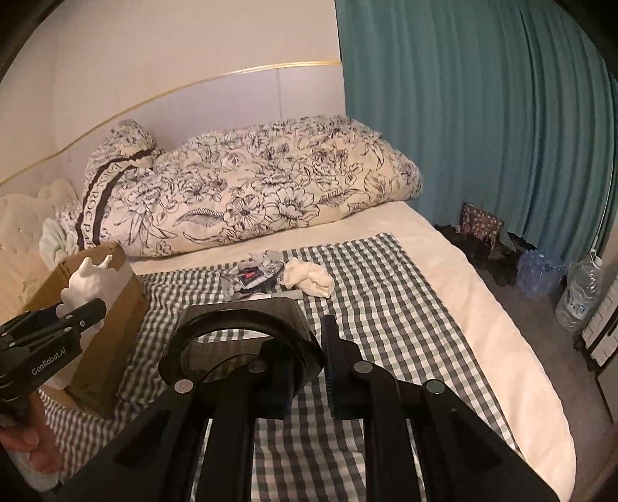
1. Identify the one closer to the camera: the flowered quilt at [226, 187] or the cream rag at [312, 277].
the cream rag
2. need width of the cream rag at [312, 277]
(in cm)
5.0 centimetres
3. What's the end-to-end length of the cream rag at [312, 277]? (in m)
0.086 metres
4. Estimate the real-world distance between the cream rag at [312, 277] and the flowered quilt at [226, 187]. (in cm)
35.6 centimetres
